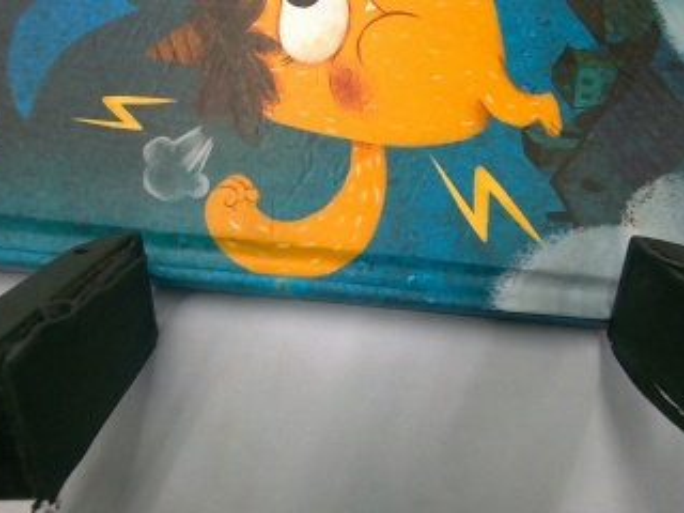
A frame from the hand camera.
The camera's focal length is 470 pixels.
The point at (249, 24) has a depth from the camera of 10.8 centimeters.
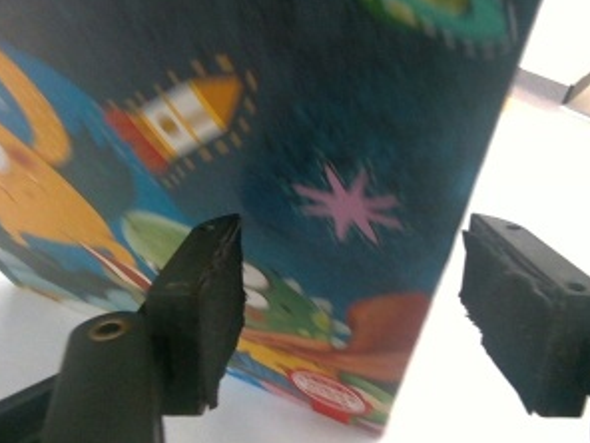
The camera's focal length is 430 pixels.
The point at (34, 174) has a depth from the camera of 13.8 centimeters.
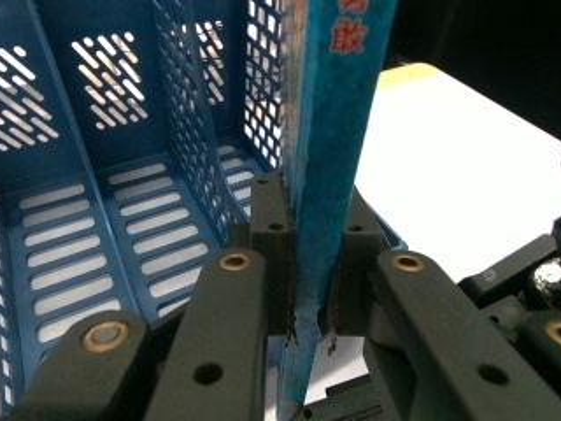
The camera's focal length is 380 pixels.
The point at (458, 116) has a depth from the camera of 52.6 centimeters.
